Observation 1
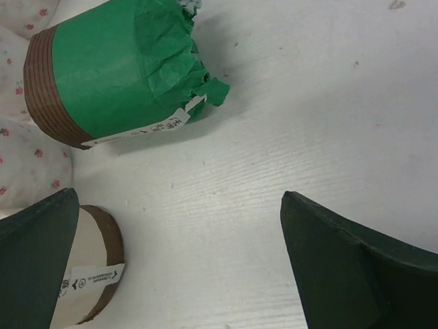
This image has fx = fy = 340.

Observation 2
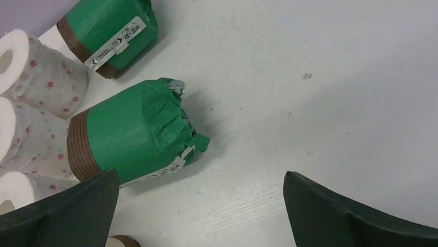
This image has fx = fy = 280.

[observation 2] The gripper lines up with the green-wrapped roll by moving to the left.
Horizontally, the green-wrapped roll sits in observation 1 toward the left.
